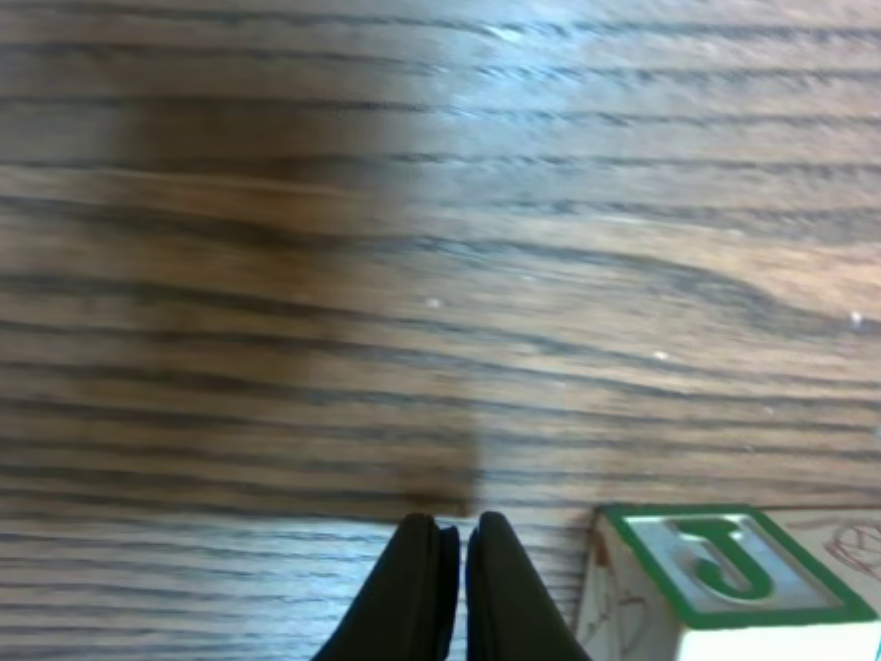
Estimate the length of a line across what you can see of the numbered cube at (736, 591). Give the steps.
True size ≈ 3.9 cm
Edge pixels: (585, 591), (850, 591)
Size in pixels = 850 - 585 = 265 px
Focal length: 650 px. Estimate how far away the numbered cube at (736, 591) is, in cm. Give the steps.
Depth = focal length · true size / size in pixels = 650 · 3.9 / 265 = 9.6 cm
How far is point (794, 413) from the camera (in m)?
0.111
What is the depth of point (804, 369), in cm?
10.9
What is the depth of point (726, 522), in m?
0.107
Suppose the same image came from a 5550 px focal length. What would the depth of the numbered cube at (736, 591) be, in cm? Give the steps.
Depth = focal length · true size / size in pixels = 5550 · 3.9 / 265 = 81.7 cm
